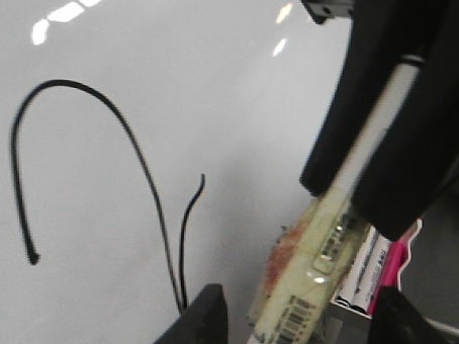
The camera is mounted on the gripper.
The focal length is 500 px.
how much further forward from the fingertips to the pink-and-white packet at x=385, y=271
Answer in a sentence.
In the pointing direction, the distance still to close between the jaws and the pink-and-white packet at x=385, y=271 is 33.9 centimetres.
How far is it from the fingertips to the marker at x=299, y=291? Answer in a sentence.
The separation between the fingertips and the marker at x=299, y=291 measures 3.6 centimetres.
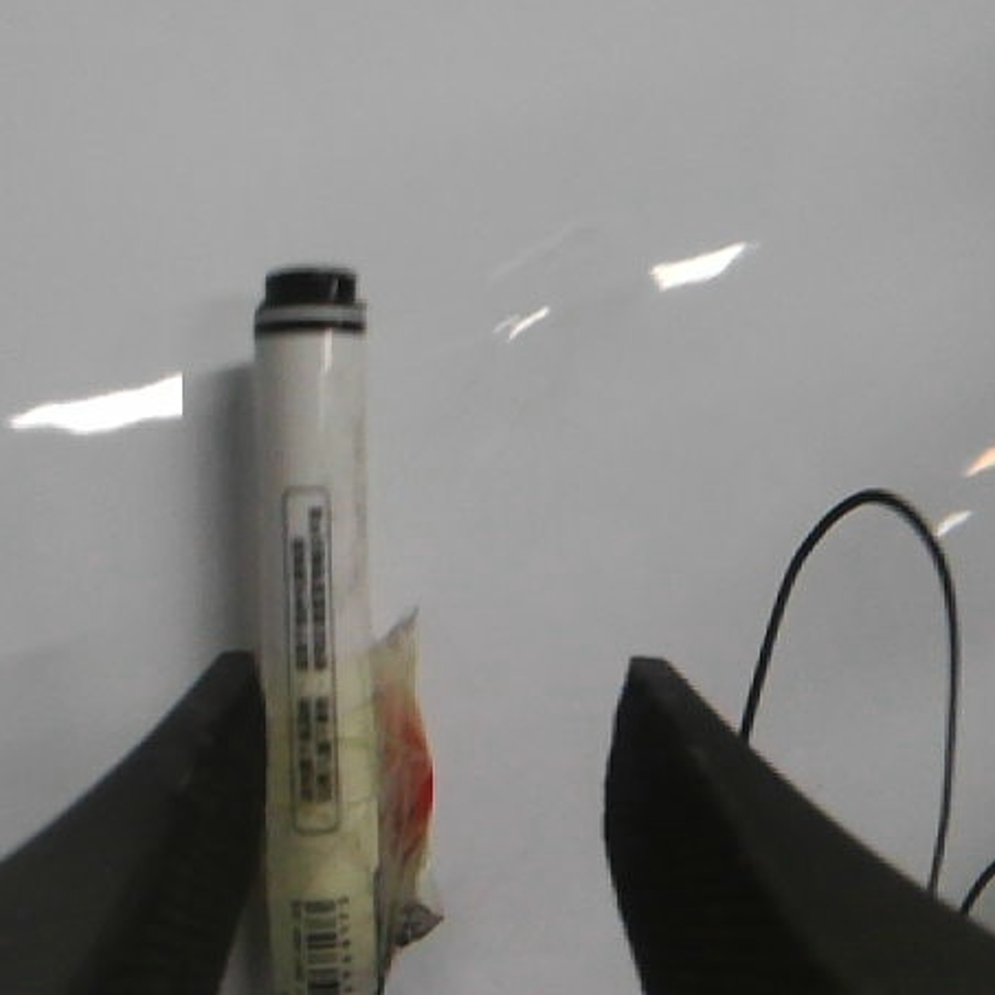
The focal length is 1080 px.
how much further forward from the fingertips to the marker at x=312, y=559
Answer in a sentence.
In the pointing direction, the distance still to close between the jaws and the marker at x=312, y=559 is 2.3 centimetres.
